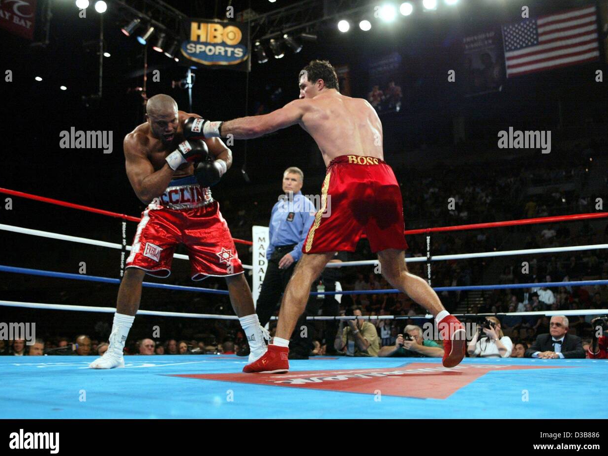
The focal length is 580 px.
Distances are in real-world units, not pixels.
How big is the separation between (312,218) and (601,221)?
9.45 meters

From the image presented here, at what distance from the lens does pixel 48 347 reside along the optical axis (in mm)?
8536

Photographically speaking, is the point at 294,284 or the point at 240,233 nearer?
the point at 294,284

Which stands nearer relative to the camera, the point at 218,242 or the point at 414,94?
the point at 218,242

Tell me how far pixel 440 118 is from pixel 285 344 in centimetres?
1343

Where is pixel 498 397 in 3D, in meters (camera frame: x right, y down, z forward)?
(0.50, 0.43, 1.48)

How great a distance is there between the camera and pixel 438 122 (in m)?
14.9

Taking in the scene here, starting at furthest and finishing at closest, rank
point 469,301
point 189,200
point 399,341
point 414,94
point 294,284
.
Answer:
1. point 414,94
2. point 469,301
3. point 399,341
4. point 189,200
5. point 294,284

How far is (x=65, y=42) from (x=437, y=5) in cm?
630

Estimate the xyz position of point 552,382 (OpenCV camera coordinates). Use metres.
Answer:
(0.83, 0.52, 1.94)

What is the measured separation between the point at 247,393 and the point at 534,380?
108 centimetres

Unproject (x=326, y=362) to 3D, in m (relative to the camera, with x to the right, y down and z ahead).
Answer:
(0.14, 0.84, 3.59)

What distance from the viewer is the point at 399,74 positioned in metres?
12.7

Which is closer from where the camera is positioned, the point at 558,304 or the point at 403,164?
the point at 558,304

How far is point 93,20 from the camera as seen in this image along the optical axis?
371 inches

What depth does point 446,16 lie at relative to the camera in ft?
40.6

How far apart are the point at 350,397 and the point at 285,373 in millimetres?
803

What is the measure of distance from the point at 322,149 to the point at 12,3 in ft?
17.0

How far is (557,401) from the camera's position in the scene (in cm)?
141

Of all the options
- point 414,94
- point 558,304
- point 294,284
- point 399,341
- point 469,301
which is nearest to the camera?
point 294,284

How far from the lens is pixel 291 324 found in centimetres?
229

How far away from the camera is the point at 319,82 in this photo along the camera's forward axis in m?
2.63
